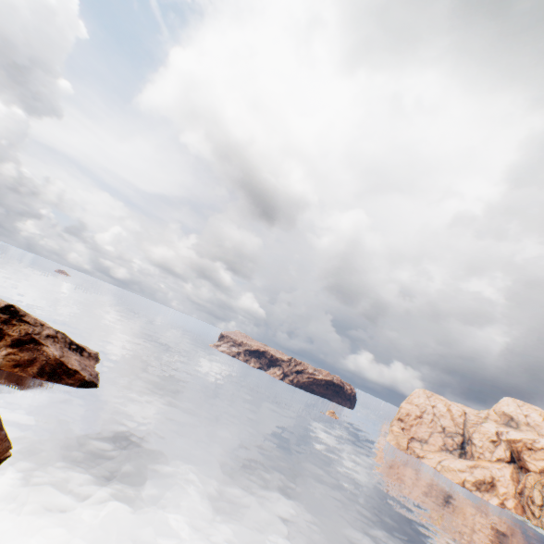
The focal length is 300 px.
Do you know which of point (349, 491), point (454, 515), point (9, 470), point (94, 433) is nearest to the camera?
point (9, 470)

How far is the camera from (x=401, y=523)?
57.2 metres

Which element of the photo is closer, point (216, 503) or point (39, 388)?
point (216, 503)

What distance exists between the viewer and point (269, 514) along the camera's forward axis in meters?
41.6

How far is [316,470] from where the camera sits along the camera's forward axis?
64.8 metres

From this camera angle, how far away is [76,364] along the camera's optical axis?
5702 cm

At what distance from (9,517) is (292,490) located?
134ft

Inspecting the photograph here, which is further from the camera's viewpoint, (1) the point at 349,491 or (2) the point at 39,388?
(1) the point at 349,491

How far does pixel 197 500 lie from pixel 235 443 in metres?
23.4

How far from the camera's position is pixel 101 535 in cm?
2704

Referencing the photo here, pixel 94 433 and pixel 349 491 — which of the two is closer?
pixel 94 433

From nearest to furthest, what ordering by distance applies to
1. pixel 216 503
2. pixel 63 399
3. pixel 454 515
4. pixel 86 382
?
1. pixel 216 503
2. pixel 63 399
3. pixel 86 382
4. pixel 454 515

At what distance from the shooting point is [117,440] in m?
43.1

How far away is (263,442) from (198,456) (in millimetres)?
22570

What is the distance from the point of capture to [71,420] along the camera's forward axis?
1700 inches

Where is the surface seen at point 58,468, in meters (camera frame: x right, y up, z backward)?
(-24.40, -22.52, -32.79)

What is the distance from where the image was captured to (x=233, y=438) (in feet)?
206

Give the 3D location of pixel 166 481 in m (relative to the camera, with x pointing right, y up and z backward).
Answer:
(-14.15, -28.16, -38.90)

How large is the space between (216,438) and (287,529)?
74.9 ft

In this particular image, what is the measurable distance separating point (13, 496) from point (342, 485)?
58492 mm

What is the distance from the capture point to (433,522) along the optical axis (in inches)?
2529

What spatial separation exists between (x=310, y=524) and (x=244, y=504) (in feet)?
35.3

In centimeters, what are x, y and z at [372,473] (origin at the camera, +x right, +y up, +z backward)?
(2650, -5388, -7922)
